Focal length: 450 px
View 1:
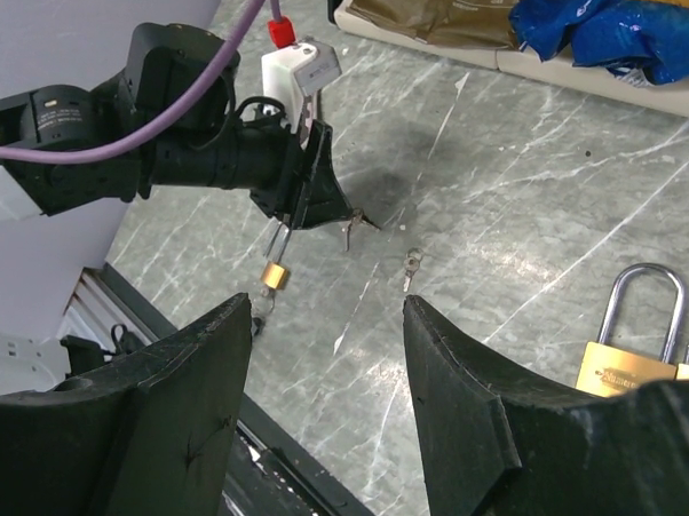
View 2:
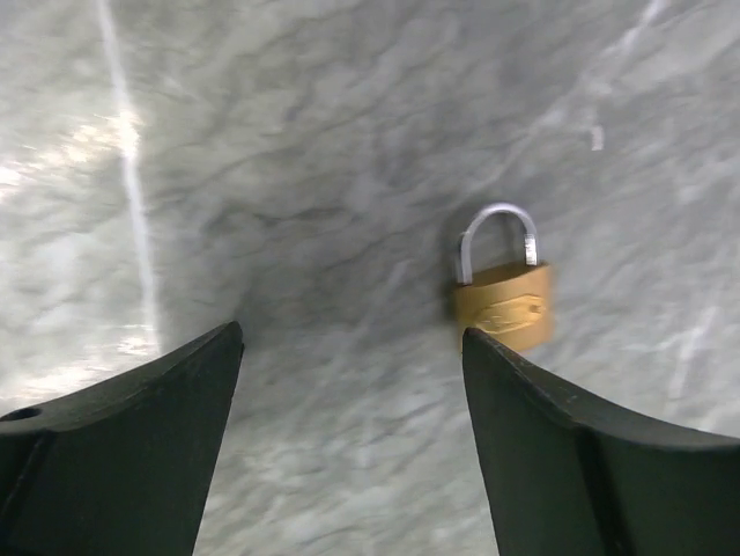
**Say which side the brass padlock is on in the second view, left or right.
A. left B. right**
B.

